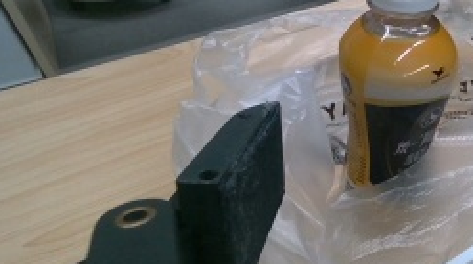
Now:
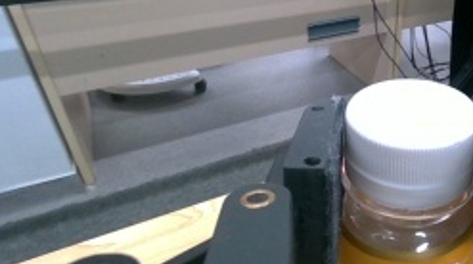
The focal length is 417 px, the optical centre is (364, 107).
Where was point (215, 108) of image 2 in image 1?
[185, 14]
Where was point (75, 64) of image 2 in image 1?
out of view
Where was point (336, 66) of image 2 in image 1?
out of view
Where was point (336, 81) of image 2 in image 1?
out of view
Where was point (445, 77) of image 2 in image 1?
out of view
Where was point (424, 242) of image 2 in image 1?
moved
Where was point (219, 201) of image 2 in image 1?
[199, 41]
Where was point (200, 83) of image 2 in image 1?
out of view
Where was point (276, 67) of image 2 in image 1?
out of view
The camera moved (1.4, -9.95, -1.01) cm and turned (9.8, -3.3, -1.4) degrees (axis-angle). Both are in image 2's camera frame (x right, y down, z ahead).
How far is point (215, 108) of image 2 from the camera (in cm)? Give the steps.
Same point in image 1: (185, 14)
Lens distortion: small
Corrected for the turn = (185, 14) rotated by (-9.8, 3.3, 1.4) degrees = (218, 84)
Parallax in y = 84 - 108 = -24 px
Pixels from centre = 84 - 107 = -23 px
Depth = (focal length × move down - pixels from centre × move ahead) / parallax = (417 × (-9.95) - (-23) × (-1.01)) / (-24) = (-4149.15 - 23.23) / (-24) = -4172.38 / (-24) = 173.8 cm
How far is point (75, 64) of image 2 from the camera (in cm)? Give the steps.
Same point in image 1: out of view, so can't triangulate
Depth by eye ≈ 117.7 cm
